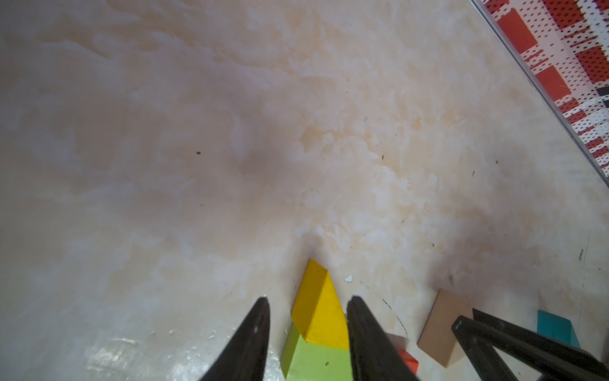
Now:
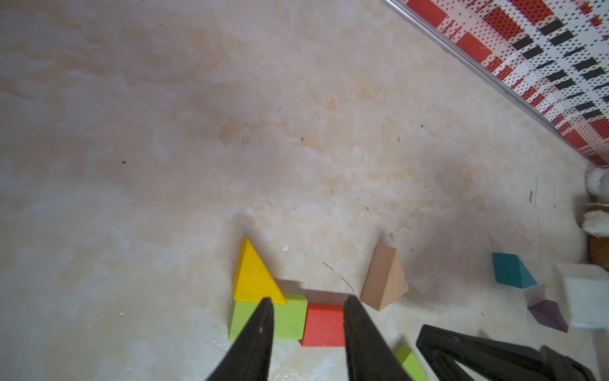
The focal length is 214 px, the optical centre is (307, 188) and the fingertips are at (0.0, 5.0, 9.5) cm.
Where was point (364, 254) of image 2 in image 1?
[422, 296]
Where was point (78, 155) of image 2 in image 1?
[149, 136]
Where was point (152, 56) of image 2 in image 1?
[245, 31]
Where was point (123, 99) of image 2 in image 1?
[207, 77]
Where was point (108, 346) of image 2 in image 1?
[153, 370]
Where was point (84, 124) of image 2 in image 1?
[161, 100]
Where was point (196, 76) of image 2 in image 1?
[288, 64]
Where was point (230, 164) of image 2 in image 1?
[308, 174]
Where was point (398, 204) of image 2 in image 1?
[462, 244]
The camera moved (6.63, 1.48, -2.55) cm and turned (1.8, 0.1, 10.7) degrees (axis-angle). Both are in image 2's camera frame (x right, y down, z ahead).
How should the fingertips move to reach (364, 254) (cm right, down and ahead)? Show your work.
Same point in image 1: (422, 296)
Lens distortion: small
With the camera's turn undone = (422, 296) rotated by (-1.8, -0.1, -10.7) degrees = (442, 281)
Shift in x = 442 - 364 = 78 px
Pixels from centre = 442 - 307 = 135 px
Depth = (focal length * move right - pixels from centre * move ahead) / shift = (214 * 6.63 - 135 * (-2.55)) / 78 = (1418.82 - (-344.25)) / 78 = 1763.07 / 78 = 22.6 cm
Right of the camera: about 6.0 cm
Down from the camera: about 6.5 cm
Offset = (right, down, depth) - fingertips = (6.0, 6.5, 22.6) - (0.0, 5.0, 9.5) = (6.0, 1.5, 13.1) cm
Is that point where the fingertips would close? no
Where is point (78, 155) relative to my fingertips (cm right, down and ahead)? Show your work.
Same point in image 1: (149, 136)
Lens distortion: small
With the camera's turn undone = (149, 136) rotated by (-1.8, -0.1, -10.7) degrees = (143, 173)
Shift in x = 143 - 78 = 65 px
Pixels from centre = 143 - 307 = -164 px
Depth = (focal length * move right - pixels from centre * move ahead) / shift = (214 * 6.63 - (-164) * (-2.55)) / 65 = (1418.82 - 418.2) / 65 = 1000.62 / 65 = 15.4 cm
Right of the camera: about -16.5 cm
Down from the camera: about -2.2 cm
Offset = (right, down, depth) - fingertips = (-16.5, -2.2, 15.4) - (0.0, 5.0, 9.5) = (-16.5, -7.2, 5.9) cm
Is that point where the fingertips would close? no
